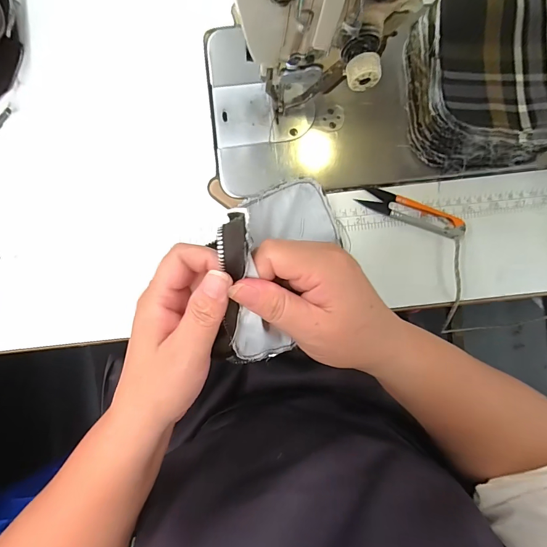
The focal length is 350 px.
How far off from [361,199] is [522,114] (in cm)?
14.1

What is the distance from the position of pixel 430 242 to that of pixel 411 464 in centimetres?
20.0

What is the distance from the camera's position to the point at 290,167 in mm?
353

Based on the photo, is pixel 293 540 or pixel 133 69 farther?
pixel 133 69

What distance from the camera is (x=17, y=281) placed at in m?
0.323

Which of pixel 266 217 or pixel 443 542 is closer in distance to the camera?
pixel 443 542

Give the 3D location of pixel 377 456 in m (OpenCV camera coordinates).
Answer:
(0.080, 0.143, 0.264)

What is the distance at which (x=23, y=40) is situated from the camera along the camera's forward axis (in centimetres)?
36.2

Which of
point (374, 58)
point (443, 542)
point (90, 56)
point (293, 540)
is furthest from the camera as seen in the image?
point (90, 56)

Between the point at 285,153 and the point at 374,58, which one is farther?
the point at 285,153

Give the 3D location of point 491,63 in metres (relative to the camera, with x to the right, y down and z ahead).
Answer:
(0.185, -0.177, 0.332)

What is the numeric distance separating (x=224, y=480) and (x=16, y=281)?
27.2 cm

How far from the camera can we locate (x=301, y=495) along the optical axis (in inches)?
9.16

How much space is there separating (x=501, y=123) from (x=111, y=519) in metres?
0.429

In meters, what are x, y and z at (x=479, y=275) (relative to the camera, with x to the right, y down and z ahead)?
(0.192, 0.005, 0.343)

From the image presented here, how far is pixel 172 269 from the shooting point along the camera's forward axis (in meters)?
0.215

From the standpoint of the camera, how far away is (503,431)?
0.262m

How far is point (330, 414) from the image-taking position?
35.4 centimetres

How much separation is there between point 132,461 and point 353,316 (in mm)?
170

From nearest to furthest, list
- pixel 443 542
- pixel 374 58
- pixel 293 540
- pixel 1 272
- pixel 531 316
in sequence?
1. pixel 443 542
2. pixel 293 540
3. pixel 374 58
4. pixel 1 272
5. pixel 531 316

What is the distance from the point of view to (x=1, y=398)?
0.724 meters

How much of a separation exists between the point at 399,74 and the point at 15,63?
383 millimetres

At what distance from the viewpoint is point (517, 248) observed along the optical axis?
1.142ft
